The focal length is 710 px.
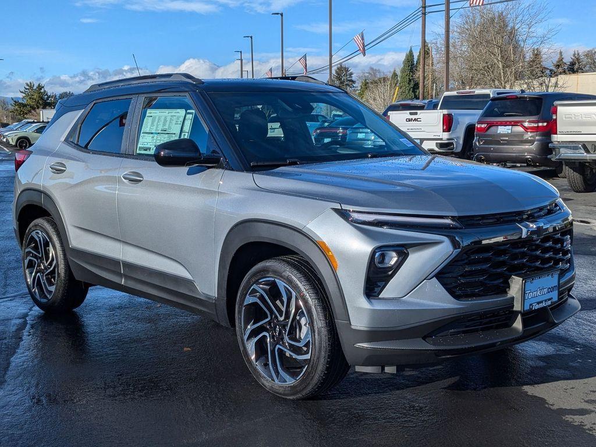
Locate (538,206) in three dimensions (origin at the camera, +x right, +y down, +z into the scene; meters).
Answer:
(1.24, -0.09, 3.66)

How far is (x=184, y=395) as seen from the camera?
13.1ft

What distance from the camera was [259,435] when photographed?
346 centimetres

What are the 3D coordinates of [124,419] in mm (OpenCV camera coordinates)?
(-899, 1017, 3682)

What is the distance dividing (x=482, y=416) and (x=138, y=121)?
9.62 feet

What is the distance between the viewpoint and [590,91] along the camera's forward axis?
50.2 metres

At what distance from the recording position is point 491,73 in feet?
143

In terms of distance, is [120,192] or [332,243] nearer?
[332,243]

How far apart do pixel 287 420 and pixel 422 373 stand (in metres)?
1.02

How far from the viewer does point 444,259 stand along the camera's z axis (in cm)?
324

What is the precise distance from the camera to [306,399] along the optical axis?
379cm

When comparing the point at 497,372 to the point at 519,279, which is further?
the point at 497,372

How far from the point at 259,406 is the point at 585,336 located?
7.93 ft

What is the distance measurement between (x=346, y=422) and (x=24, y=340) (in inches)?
104

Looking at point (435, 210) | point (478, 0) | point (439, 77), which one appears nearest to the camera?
point (435, 210)

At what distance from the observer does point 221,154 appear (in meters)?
4.19

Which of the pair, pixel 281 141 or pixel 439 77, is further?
pixel 439 77

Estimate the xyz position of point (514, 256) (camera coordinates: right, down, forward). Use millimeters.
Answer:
(1063, 161, 3486)

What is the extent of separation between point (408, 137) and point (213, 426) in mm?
2603

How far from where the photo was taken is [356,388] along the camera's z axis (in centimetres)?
404

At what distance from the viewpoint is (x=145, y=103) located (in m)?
4.86

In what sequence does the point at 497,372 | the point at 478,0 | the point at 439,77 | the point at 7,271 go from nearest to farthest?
the point at 497,372
the point at 7,271
the point at 478,0
the point at 439,77

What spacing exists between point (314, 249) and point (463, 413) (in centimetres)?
116
